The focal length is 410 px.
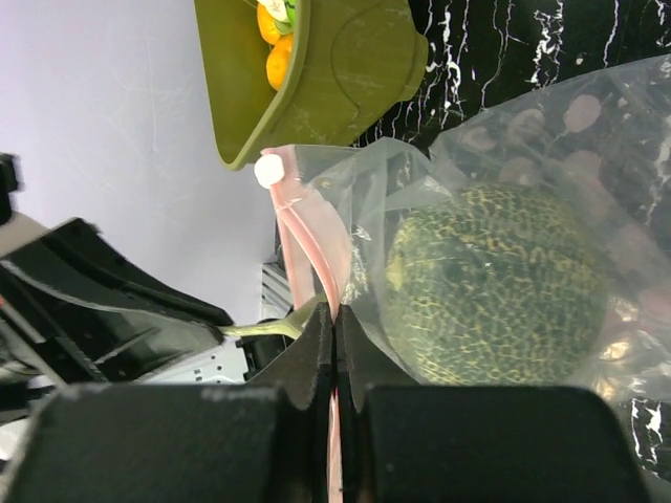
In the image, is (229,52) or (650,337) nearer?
(650,337)

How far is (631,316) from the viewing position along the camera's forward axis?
28.1 cm

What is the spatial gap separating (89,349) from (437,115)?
0.380 metres

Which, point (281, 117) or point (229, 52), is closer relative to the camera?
point (281, 117)

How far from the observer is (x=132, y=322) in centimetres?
23.2

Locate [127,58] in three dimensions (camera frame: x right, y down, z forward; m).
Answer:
(-0.345, -0.322, 0.660)

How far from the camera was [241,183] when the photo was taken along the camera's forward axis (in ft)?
2.689

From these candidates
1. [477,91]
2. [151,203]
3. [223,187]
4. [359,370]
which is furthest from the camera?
[223,187]

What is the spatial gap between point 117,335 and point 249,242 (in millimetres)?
631

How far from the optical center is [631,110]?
0.932 feet

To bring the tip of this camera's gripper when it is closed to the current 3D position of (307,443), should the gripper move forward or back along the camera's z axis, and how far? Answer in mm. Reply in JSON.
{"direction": "back", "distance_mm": 99}

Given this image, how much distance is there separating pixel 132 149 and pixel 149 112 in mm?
69

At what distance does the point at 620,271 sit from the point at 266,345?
0.409 metres

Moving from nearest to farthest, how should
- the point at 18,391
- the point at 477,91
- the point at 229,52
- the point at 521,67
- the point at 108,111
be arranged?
1. the point at 18,391
2. the point at 521,67
3. the point at 477,91
4. the point at 229,52
5. the point at 108,111

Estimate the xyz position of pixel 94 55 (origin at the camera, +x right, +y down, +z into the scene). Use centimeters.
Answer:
(-38.4, -31.5, 63.7)

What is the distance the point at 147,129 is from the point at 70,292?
1.865 ft

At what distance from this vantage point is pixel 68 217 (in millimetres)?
676

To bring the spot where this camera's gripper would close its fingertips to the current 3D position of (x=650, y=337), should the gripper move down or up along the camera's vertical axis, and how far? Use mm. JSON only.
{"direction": "down", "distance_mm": 36}

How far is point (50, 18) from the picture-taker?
0.598m

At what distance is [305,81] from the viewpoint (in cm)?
36.7

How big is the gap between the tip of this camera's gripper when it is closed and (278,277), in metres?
0.690

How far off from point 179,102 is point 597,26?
639 mm

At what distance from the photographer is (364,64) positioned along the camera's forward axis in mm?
393

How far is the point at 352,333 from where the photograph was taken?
0.109 m

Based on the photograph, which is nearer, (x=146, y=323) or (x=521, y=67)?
(x=146, y=323)

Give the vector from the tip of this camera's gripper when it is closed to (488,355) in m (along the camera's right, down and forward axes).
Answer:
(0.078, 0.032, 0.060)

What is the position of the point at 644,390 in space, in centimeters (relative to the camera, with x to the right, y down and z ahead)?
(21.5, 9.5, 28.6)
